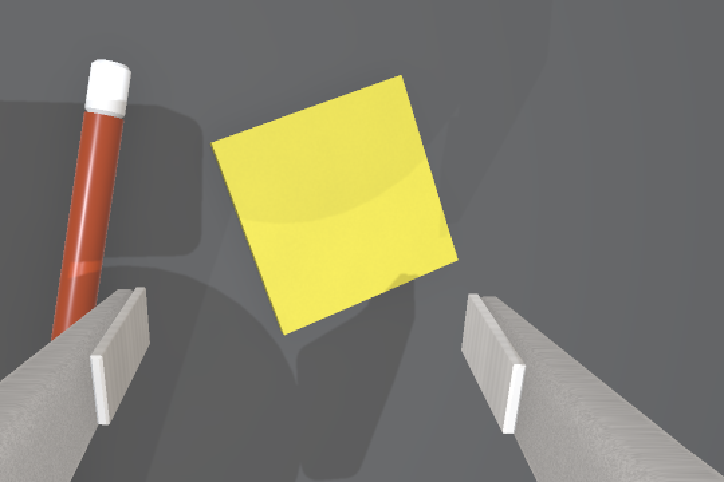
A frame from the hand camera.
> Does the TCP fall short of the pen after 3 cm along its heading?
No.
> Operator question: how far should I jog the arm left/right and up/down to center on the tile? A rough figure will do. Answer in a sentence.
To face the tile head-on, the hand should translate 1 cm right and 2 cm up.
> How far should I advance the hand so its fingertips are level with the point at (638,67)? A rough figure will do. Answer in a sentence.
Along the tool axis, the point at (638,67) sits beyond the tool tip by 7 cm.
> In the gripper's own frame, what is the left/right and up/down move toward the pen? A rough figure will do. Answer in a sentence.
The gripper is lined up with the pen once it moves 5 cm left and 3 cm up.
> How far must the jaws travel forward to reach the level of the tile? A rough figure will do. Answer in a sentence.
Depth-wise, along the approach, the tile lies in front of the fingers by 3 cm.
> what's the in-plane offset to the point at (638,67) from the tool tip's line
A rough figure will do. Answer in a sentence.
Lining up the fingers on the point at (638,67) means moving them 10 cm right and 5 cm up.
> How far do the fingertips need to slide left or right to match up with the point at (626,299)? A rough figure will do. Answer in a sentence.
To be in line with the point at (626,299), the fingertips should slide 10 cm right.
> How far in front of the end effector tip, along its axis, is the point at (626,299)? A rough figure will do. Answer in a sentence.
The remaining forward travel before the fingers are even with the point at (626,299) is 5 cm.
